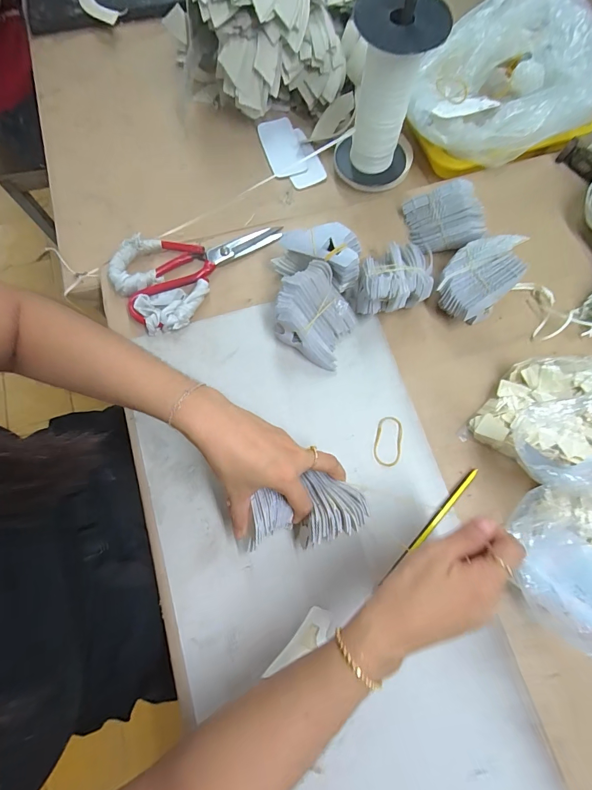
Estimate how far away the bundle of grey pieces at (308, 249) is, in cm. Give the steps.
Endpoints: (271, 260), (360, 259)
Real span ≈ 10.1 cm
Span in pixels = √((360 − 271)² + (260 − 259)²) = 89 px
Focal length ≈ 370 px
Depth = focal length × real span / span in pixels = 370 × 10.1 / 89 = 42.0 cm
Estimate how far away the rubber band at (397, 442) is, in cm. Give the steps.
Endpoints: (390, 416), (385, 467)
Real span ≈ 5.7 cm
Span in pixels = √((390 − 385)² + (467 − 416)²) = 51 px
Depth = focal length × real span / span in pixels = 370 × 5.7 / 51 = 41.4 cm
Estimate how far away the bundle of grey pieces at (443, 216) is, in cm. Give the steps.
Endpoints: (408, 235), (480, 203)
Real span ≈ 9.8 cm
Span in pixels = √((480 − 408)² + (235 − 203)²) = 79 px
Depth = focal length × real span / span in pixels = 370 × 9.8 / 79 = 45.9 cm
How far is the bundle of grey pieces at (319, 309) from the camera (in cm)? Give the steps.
Endpoints: (320, 260), (320, 368)
Real span ≈ 12.1 cm
Span in pixels = 368 − 260 = 108 px
Depth = focal length × real span / span in pixels = 370 × 12.1 / 108 = 41.5 cm
